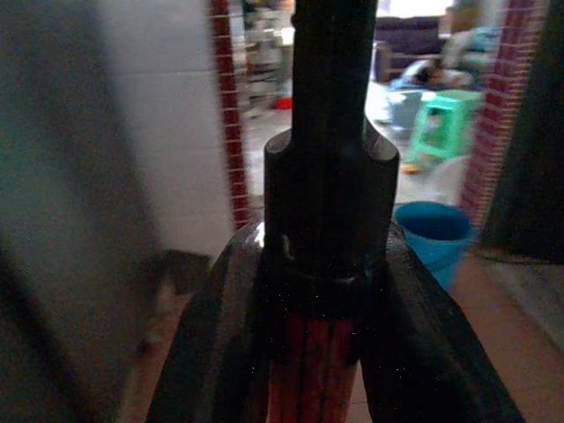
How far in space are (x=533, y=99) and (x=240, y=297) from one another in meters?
1.243

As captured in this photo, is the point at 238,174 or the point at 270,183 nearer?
the point at 270,183

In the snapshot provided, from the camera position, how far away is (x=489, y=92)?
1.176 metres

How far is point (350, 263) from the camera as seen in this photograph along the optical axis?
0.061m

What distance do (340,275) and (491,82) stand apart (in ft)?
4.448

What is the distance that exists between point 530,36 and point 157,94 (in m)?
1.028

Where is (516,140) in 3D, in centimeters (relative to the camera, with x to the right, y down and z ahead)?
(70.4, -21.5, 108.9)

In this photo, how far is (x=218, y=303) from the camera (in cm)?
6.0

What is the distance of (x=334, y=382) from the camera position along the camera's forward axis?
7.6cm

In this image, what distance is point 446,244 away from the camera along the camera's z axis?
3.119ft

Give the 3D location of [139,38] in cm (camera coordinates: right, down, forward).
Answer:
(-36.6, -43.4, 89.8)

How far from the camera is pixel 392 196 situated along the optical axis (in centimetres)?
6.3

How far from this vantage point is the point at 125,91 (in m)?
0.947

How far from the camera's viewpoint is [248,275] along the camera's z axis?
2.57 inches

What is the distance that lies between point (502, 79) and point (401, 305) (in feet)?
4.283

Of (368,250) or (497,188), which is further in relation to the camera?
(497,188)

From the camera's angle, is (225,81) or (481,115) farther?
(481,115)

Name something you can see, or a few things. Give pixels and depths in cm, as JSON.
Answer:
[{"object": "red handle", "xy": [317, 370], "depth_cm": 7.3}]
